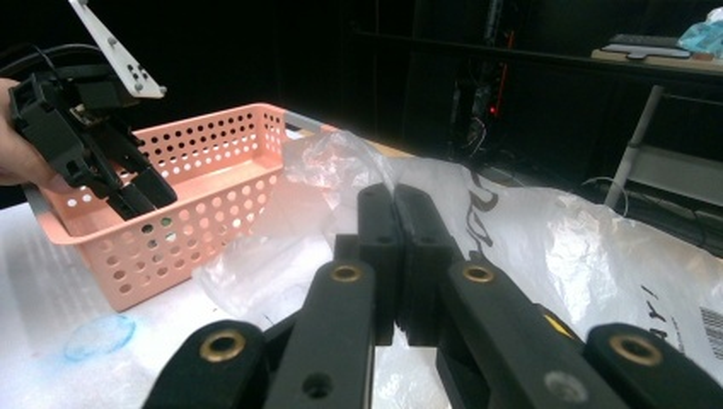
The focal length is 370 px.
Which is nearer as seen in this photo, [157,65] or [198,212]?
[198,212]

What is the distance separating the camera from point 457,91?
68.80 inches

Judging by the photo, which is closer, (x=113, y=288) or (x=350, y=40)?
(x=113, y=288)

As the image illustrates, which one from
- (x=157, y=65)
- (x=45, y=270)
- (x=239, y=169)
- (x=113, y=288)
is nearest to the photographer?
(x=113, y=288)

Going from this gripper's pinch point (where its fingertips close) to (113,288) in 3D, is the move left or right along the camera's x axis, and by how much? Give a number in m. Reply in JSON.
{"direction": "left", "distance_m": 0.205}

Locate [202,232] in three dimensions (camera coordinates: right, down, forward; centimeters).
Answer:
(-14.0, 2.4, 32.7)

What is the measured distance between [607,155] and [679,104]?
0.894 feet

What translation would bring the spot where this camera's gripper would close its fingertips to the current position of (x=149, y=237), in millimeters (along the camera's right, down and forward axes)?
(-177, 17, 181)

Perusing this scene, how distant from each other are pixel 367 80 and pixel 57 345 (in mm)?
1400

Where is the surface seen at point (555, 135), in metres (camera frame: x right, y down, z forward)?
(0.881, -0.318, 1.663)

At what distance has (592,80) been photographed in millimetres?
1473

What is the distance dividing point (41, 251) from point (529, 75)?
189.2 cm

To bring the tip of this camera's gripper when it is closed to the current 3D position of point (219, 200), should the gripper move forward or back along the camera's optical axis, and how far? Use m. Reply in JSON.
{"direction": "forward", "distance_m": 0.214}

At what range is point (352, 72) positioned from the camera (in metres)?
1.465

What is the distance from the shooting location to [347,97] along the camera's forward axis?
1499 millimetres

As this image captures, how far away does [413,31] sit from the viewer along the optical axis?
4.398 ft

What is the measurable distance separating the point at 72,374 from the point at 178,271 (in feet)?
0.325

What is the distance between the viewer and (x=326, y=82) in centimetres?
153.3

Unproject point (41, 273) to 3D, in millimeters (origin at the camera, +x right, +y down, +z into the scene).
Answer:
(-303, 65, 349)

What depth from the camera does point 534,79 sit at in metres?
1.721

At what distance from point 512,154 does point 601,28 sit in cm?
64.1

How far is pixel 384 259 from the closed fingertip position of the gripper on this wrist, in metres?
0.034

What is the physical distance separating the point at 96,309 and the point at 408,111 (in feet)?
4.678

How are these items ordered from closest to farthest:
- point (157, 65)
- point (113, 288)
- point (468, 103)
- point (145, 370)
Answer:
point (145, 370) → point (113, 288) → point (157, 65) → point (468, 103)

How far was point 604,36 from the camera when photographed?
1.581 m

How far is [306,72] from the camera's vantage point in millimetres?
1556

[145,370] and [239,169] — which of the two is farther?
[239,169]
